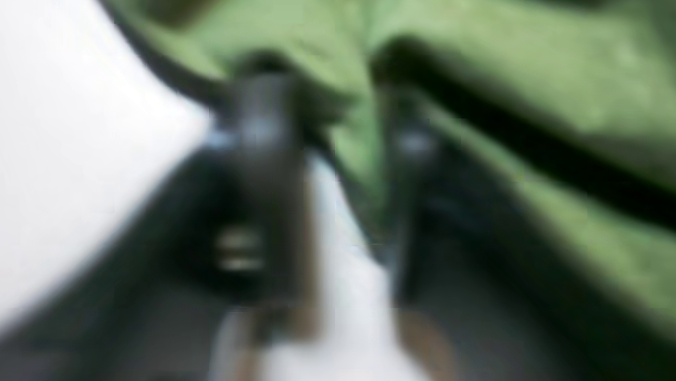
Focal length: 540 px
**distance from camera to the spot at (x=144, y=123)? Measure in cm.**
11.4 cm

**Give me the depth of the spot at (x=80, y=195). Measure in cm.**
11.3 cm

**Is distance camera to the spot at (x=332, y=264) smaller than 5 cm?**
no

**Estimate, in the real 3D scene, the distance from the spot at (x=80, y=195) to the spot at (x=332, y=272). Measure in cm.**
5.5 cm

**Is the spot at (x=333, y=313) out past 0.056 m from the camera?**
yes

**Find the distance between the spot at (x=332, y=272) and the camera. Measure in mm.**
115 mm

